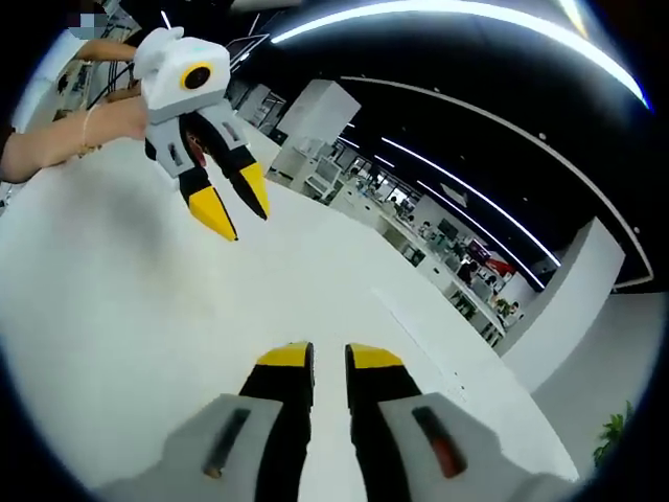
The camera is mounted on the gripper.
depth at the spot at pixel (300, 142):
14.7 feet
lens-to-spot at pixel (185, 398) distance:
0.3 feet
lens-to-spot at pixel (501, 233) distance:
13.7 feet
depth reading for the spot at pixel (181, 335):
0.4 feet
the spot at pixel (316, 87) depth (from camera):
14.2 feet
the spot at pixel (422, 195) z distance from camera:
16.6 feet
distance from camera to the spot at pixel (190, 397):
0.3 feet
